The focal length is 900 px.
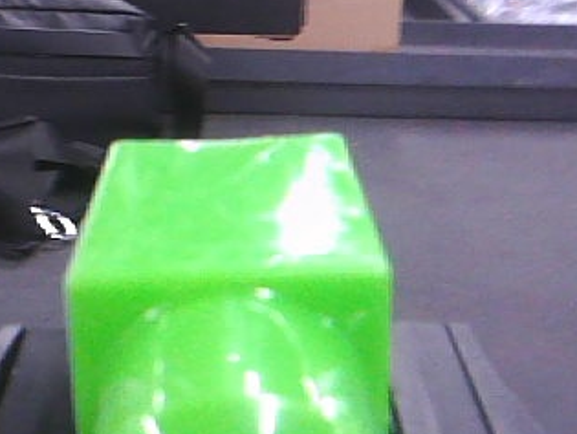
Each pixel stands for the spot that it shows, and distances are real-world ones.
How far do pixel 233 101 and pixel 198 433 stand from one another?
2.890ft

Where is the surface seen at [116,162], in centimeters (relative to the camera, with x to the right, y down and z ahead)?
(-2.1, -0.7, 10.9)

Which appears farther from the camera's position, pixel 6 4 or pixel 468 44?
pixel 468 44

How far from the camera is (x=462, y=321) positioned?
2.120 ft

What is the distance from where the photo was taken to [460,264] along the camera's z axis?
2.345 ft

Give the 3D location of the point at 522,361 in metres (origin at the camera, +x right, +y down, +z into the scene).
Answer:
(0.150, 0.092, 0.611)

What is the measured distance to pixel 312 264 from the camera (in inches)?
3.44

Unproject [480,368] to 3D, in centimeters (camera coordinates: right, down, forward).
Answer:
(2.1, 1.6, 10.4)

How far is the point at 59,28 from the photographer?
768 millimetres

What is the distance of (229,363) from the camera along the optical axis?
0.264 ft

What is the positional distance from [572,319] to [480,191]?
0.200 meters

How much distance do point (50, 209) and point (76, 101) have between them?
0.398 feet

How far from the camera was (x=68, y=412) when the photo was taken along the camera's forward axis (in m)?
0.095

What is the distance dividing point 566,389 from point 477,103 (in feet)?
1.502

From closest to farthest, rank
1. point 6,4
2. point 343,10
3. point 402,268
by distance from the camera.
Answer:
point 402,268 → point 6,4 → point 343,10

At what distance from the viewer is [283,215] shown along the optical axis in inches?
3.73

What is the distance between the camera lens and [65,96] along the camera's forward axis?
0.775 meters

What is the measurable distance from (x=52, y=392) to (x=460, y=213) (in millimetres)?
718

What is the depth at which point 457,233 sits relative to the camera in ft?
2.499

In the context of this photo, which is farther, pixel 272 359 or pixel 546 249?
pixel 546 249

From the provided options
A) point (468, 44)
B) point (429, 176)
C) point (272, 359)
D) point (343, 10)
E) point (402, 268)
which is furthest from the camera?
point (468, 44)

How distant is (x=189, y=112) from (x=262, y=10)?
0.567 ft

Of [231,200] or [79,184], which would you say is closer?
[231,200]
